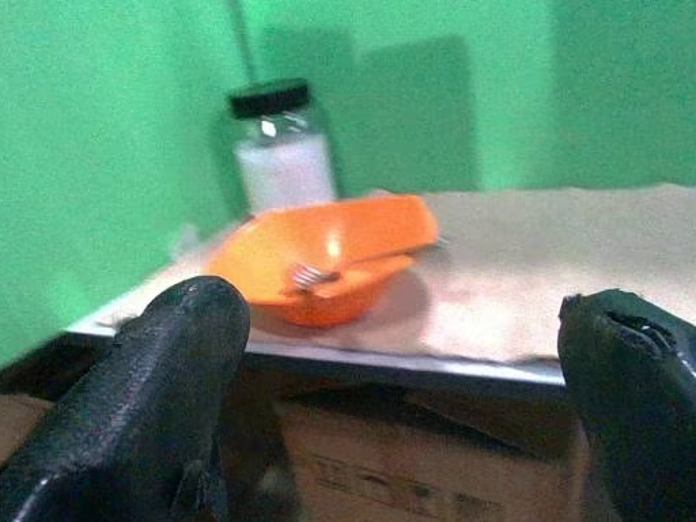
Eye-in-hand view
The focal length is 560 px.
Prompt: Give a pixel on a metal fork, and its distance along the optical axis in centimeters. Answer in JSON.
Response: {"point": [311, 273], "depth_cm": 48}

